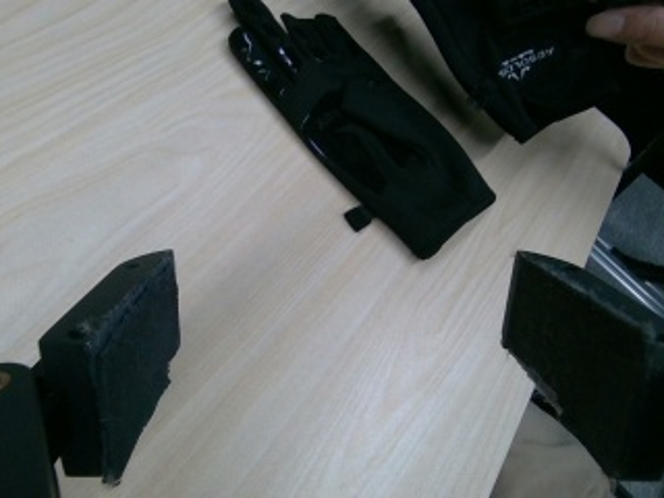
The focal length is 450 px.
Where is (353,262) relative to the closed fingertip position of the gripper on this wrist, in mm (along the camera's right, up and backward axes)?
(10, 0, -146)

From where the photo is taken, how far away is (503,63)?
0.294 m

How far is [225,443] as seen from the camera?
0.197 metres

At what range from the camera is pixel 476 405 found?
0.252 metres

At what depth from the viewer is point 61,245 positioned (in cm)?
20.3

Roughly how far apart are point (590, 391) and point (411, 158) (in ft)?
0.758

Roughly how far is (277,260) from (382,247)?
6.7 centimetres

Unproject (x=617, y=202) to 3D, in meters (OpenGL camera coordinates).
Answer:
(0.855, 0.140, -1.404)

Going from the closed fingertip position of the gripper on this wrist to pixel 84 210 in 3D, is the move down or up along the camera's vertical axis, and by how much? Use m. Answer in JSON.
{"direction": "up", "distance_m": 0.026}

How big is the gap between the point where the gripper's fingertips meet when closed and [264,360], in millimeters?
120

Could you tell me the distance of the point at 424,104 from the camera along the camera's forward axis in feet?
1.107

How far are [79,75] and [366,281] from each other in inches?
7.79

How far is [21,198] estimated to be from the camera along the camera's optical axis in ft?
0.672

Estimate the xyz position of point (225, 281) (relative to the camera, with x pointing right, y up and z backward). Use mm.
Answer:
(-55, -16, -227)

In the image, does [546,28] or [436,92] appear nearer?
[546,28]

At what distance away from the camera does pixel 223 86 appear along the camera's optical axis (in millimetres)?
276

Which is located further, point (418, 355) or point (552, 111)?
point (552, 111)

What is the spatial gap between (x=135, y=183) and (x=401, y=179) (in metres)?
0.155

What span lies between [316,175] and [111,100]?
124 mm

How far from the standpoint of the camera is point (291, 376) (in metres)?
0.220

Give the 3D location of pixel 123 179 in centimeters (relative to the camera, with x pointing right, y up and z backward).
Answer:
(-10.9, 3.6, -22.8)

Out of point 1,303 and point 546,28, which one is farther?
point 546,28

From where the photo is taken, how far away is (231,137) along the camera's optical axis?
26.3 cm

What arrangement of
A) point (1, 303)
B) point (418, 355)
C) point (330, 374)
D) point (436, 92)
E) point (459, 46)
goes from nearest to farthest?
point (1, 303)
point (330, 374)
point (418, 355)
point (459, 46)
point (436, 92)

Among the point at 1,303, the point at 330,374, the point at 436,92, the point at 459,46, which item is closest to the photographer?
the point at 1,303

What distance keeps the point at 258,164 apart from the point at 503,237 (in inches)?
6.73

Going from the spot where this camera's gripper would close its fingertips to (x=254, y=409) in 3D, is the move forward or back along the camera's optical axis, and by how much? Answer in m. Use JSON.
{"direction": "forward", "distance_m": 0.093}
